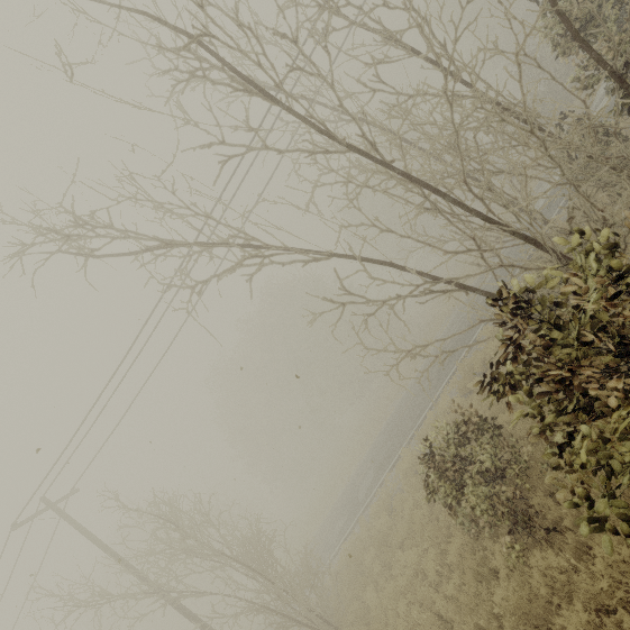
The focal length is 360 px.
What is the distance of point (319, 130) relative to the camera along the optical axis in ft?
18.0

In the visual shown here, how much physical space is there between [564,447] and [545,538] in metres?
3.80

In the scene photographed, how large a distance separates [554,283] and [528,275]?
0.90 ft

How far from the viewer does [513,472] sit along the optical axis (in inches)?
277

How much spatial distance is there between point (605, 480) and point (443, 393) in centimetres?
1372

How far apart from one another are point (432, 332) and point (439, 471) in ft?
64.2

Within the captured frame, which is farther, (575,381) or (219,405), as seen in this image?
(219,405)

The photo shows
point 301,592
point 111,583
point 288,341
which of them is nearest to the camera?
point 301,592

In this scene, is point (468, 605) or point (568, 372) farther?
point (468, 605)

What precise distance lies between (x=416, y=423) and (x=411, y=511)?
20.6 ft

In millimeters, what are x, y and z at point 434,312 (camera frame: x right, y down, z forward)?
(10141, -205, 30486)

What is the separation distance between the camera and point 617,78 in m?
4.92

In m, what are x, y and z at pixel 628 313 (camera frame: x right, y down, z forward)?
(2.80, -0.01, 3.19)

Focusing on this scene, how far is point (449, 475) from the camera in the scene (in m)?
7.15

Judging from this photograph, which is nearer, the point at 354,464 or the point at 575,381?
the point at 575,381

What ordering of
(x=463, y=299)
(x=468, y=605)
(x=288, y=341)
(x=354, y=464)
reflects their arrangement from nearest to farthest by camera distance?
(x=468, y=605)
(x=463, y=299)
(x=354, y=464)
(x=288, y=341)

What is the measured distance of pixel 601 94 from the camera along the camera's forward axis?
757 inches

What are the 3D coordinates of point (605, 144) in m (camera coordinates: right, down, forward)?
(7.19, -4.22, 8.69)

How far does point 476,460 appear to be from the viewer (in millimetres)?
6873

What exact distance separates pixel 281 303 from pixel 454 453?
3370 cm

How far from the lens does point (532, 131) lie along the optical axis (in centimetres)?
425
